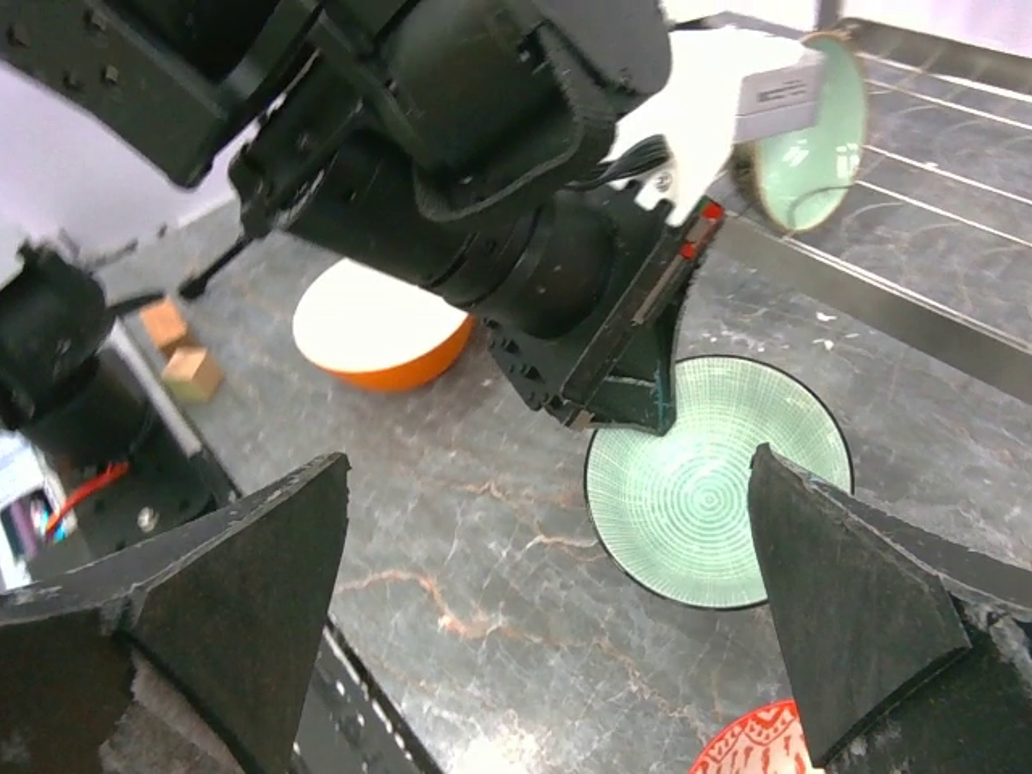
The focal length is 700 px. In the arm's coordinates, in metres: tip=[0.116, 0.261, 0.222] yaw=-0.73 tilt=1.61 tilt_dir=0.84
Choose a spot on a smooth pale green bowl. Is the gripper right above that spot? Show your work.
Smooth pale green bowl: at (665, 482)
Spot straight below the gripper: (609, 740)
Gap right in the picture ≈ 0.033 m
Gap up in the picture ≈ 0.092 m
Picture right, in the arm's axes = (cos(yaw), sin(yaw)) = (cos(-0.73), sin(-0.73)) = (0.745, -0.667)
Picture up, in the arm's axes = (-sin(yaw), cos(yaw)) = (0.667, 0.745)
Move = gap right × picture right + gap up × picture up = 0.033 × (0.745, -0.667) + 0.092 × (0.667, 0.745) = (0.086, 0.047) m
New position = tip + move = (0.116, 0.261) + (0.086, 0.047) = (0.202, 0.308) m
Distance to move = √(0.086² + 0.047²) = 0.098 m
Lined up (within 0.02 m)? 0.098 ≥ 0.02, so no
